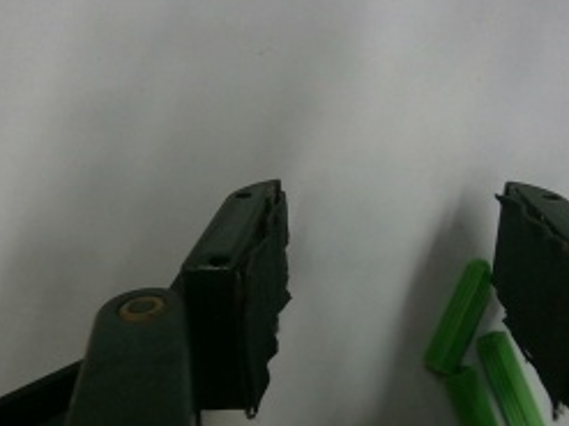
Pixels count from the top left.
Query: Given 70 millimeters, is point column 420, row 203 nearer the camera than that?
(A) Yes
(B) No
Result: (B) No
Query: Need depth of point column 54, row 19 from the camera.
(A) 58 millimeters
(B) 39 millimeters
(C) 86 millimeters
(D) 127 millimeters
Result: (D) 127 millimeters
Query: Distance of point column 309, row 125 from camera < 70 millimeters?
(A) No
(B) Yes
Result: (A) No
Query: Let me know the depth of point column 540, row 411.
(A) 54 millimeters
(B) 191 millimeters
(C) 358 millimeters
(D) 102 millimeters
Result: (D) 102 millimeters
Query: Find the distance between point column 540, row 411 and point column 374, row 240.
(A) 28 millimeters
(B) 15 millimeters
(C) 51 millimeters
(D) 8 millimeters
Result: (C) 51 millimeters
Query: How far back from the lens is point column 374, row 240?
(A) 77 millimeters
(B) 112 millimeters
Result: (B) 112 millimeters
